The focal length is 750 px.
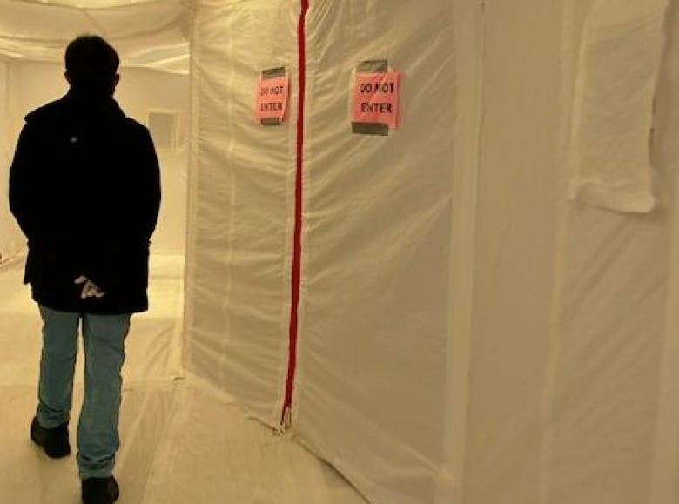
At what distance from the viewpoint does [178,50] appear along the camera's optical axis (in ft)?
17.5

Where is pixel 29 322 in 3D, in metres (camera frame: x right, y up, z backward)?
(-1.75, -0.40, -4.21)

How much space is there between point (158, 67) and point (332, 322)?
15.0 feet

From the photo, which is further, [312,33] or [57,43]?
[57,43]

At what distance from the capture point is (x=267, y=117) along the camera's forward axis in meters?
2.74

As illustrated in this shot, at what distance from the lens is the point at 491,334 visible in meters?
1.71

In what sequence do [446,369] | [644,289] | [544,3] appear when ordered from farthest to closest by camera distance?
[446,369] → [544,3] → [644,289]

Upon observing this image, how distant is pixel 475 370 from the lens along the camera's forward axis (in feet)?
5.80

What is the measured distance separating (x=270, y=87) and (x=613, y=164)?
5.52 feet

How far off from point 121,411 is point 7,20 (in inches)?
87.9

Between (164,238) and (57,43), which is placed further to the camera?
(164,238)

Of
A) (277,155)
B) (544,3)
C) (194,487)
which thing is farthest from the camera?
(277,155)

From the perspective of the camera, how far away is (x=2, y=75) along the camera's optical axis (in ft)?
20.8

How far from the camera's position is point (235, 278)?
301 centimetres

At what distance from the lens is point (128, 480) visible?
7.59 ft

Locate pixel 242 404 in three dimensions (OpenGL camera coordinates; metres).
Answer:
(-0.38, -0.60, -2.93)

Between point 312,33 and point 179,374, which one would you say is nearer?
point 312,33

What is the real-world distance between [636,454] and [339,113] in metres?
1.43

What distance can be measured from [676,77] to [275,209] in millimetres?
1785

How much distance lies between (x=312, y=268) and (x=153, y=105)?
4.96 metres

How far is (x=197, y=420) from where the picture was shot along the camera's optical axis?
9.22 feet

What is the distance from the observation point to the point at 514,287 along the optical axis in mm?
1610

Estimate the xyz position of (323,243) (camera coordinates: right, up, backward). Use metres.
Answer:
(-0.05, 0.03, -2.44)
